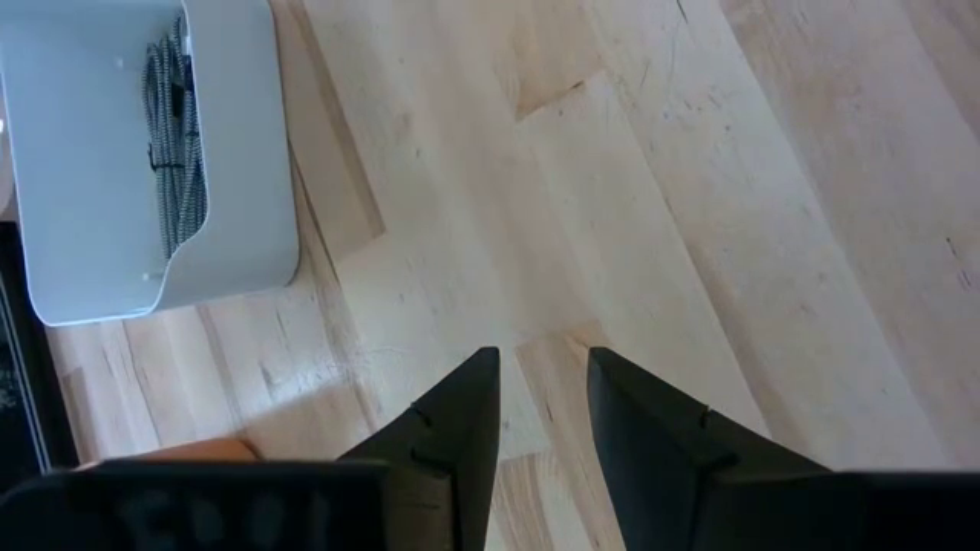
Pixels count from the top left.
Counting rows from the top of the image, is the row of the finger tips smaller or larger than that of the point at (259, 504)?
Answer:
Smaller.
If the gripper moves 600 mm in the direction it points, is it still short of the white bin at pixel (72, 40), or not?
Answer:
No.
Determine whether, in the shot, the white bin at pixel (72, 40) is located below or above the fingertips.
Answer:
Above.
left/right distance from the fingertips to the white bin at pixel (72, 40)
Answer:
Left 270 mm.
